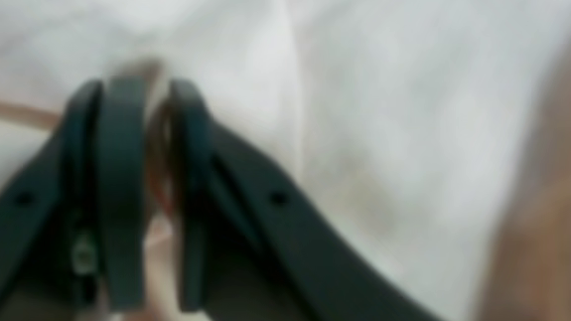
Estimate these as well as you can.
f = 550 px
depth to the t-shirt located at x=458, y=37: 14.4 centimeters
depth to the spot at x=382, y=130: 14.2 centimeters
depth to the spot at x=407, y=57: 14.2 centimeters
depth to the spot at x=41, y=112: 11.6 centimeters
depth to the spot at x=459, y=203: 14.9 centimeters
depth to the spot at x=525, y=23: 14.6 centimeters
